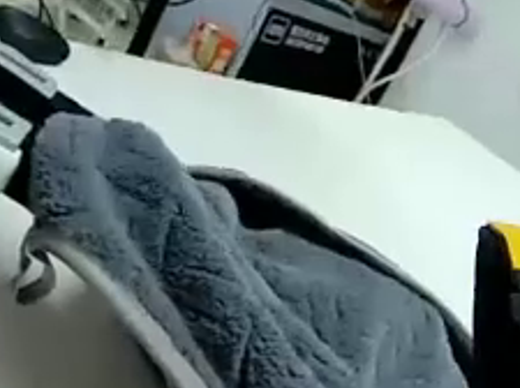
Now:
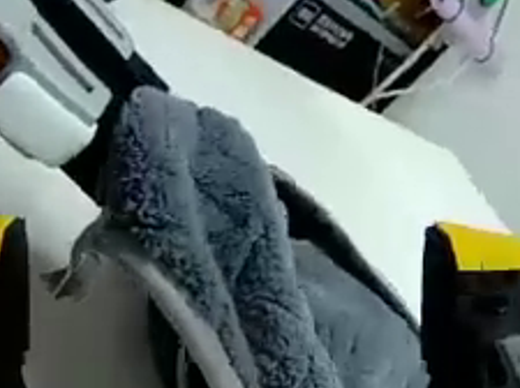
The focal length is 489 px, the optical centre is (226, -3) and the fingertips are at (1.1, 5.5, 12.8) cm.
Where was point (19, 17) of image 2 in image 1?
out of view
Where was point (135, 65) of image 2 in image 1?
[57, 101]
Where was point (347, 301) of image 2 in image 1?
[322, 272]
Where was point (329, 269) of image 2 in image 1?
[302, 248]
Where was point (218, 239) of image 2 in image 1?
[138, 223]
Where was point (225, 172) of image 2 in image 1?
[132, 165]
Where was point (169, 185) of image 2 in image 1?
[75, 179]
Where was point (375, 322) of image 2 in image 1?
[362, 288]
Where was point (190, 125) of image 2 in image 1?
[98, 135]
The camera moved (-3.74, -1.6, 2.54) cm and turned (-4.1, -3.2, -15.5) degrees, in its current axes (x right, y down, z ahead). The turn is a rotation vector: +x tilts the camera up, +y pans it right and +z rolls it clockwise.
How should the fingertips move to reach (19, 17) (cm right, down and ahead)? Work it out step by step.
Match in image 1: out of view, so can't triangulate
Estimated depth ≈ 14.1 cm
Right of the camera ≈ -6.4 cm
Down from the camera ≈ 0.6 cm
From the fingertips = (right, down, depth) − fingertips = (-6.4, 0.6, 14.1) − (1.1, 5.5, 12.8) = (-7.5, -4.9, 1.3) cm
If I closed now, would that point be between the fingertips? no
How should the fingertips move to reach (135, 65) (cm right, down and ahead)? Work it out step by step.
Match in image 1: (57, 101)
Lens distortion: too large to triangulate
Estimated depth ≈ 18.9 cm
Right of the camera = (x − centre x) × depth / focal length = (135 − 226) × 18.9 / 489 = -3.5 cm
Down from the camera = (y − centre y) × depth / focal length = (65 − (-3)) × 18.9 / 489 = 2.6 cm
From the fingertips = (right, down, depth) − fingertips = (-3.5, 2.6, 18.9) − (1.1, 5.5, 12.8) = (-4.6, -2.9, 6.1) cm
If I closed now, would that point be between the fingertips? no
